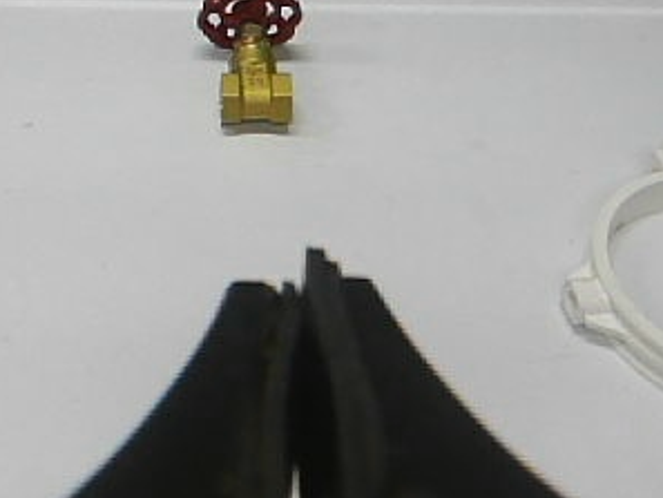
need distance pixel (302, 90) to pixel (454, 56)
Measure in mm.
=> 87 millimeters
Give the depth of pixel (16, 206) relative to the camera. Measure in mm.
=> 470 millimeters
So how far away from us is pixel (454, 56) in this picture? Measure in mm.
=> 569 millimeters
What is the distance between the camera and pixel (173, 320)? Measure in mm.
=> 435 millimeters
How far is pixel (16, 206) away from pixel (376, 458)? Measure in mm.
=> 411 millimeters
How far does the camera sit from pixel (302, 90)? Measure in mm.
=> 540 millimeters
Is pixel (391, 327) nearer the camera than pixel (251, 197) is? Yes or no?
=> Yes
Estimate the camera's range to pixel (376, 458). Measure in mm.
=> 85 millimeters
